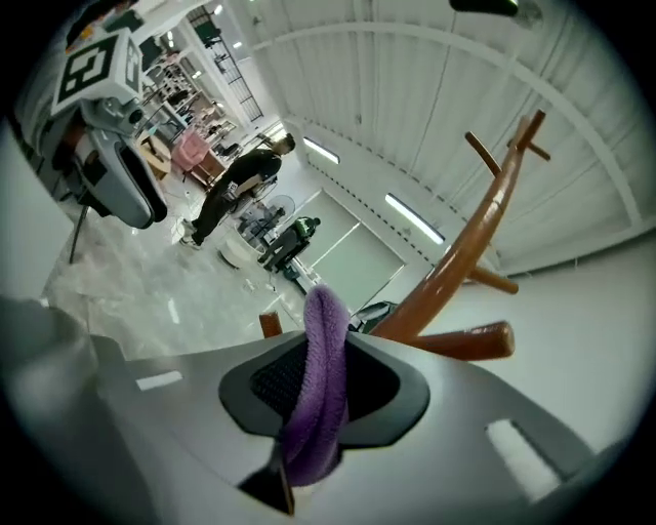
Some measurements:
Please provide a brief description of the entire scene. A wide-angle, tilted view shows a gripper holding a folded purple cloth in front of a brown wooden rack with short pegs. Behind it is a large indoor space with a pale ribbed ceiling, a shiny floor and strip lights. People in dark clothing and various furnishings are visible in the background, and a device bearing a black-and-white square marker is at the upper left.
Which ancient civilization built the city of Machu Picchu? Machu Picchu was built by the Inca civilization.
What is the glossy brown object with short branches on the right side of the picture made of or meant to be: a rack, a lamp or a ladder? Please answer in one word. Rack
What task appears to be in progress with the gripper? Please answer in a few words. Handling a purple cloth near a wooden rack
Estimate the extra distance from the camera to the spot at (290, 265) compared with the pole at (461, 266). 3.65 m
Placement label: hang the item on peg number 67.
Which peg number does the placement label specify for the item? The placement label specifies peg number 67.
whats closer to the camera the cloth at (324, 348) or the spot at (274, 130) The cloth at (324, 348)
